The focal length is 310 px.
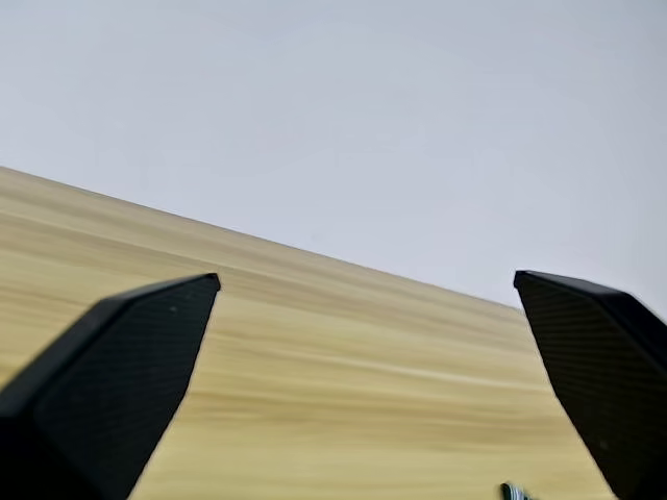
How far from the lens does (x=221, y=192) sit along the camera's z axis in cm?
61.1

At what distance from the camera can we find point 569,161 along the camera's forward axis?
728 mm

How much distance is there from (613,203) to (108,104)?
1116 millimetres

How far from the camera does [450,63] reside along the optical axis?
0.599 meters

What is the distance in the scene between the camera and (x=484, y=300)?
862 mm

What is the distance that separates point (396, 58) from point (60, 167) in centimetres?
63.2

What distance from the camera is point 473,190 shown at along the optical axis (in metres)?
0.700

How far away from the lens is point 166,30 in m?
0.516

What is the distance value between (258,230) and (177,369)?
593mm

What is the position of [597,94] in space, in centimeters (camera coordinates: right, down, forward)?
(56.0, -37.9, 68.3)

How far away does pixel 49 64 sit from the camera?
50.2 centimetres

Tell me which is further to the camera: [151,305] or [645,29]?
[645,29]

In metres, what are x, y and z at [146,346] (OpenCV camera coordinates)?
(-0.040, 0.016, 0.065)

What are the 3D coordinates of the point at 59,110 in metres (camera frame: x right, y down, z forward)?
(-0.477, -0.265, 0.529)

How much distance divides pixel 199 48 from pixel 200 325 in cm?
61.9

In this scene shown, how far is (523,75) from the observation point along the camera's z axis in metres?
0.638

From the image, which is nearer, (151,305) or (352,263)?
(151,305)

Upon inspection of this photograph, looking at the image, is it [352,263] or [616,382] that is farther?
[352,263]

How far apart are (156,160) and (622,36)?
3.218 feet

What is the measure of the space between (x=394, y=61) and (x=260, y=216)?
1.246ft

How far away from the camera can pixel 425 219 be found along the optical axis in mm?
703
